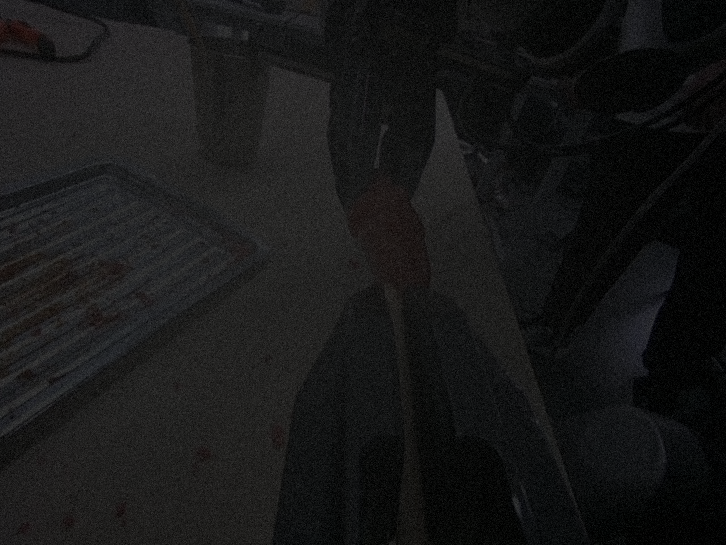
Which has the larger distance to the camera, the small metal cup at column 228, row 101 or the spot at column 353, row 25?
the small metal cup at column 228, row 101
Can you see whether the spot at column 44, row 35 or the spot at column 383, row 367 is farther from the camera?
the spot at column 44, row 35
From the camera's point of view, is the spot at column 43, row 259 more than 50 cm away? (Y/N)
N
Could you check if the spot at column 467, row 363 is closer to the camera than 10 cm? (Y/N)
Y
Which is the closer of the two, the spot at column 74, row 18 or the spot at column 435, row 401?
the spot at column 435, row 401
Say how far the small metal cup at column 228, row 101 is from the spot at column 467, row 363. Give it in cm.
approximately 33.4 cm
